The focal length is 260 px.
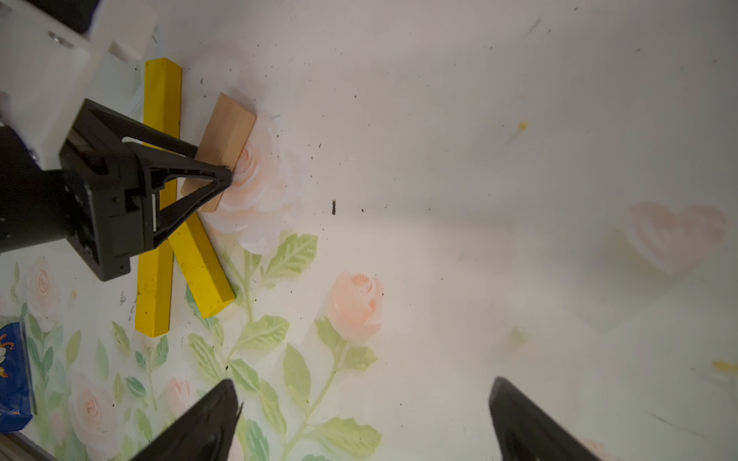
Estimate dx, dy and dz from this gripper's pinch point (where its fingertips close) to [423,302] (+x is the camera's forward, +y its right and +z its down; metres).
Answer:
(0.080, 0.041, -0.011)

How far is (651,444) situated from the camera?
0.136m

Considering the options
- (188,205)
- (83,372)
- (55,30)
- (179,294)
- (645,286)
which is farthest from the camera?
(83,372)

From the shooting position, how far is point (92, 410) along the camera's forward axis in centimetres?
33.1

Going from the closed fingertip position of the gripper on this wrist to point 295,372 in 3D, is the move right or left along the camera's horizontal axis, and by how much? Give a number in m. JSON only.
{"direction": "left", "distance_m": 0.057}

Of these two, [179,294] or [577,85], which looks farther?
[179,294]

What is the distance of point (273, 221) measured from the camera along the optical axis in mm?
218

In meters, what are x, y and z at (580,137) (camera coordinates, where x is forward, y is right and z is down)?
(0.142, 0.120, -0.053)

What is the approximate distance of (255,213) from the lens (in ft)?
0.739

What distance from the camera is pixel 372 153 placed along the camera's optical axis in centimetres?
18.5

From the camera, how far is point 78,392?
13.45 inches

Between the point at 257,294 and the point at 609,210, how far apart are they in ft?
0.814

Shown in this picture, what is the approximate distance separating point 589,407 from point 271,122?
0.280 m

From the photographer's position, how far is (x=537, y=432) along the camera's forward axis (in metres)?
0.068

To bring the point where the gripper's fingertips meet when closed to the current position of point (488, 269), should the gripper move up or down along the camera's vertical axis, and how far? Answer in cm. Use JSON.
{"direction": "up", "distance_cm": 3.4}

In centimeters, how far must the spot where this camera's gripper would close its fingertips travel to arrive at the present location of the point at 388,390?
10.6

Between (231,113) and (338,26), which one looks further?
(231,113)

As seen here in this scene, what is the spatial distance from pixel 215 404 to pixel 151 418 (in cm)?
31.2

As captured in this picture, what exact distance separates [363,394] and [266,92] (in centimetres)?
23.9

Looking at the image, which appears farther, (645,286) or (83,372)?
(83,372)

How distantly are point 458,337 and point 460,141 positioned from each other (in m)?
0.117

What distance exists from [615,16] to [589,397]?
0.192 meters

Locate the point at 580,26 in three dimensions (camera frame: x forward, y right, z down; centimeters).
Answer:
(14.0, 11.9, -10.9)

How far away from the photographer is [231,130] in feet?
0.718

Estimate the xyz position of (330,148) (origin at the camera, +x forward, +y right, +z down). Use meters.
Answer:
(0.197, -0.024, -0.066)

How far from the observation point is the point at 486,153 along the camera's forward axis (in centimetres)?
15.8

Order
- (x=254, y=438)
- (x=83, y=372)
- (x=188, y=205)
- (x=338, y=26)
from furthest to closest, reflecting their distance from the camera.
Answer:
(x=83, y=372) > (x=254, y=438) > (x=188, y=205) > (x=338, y=26)
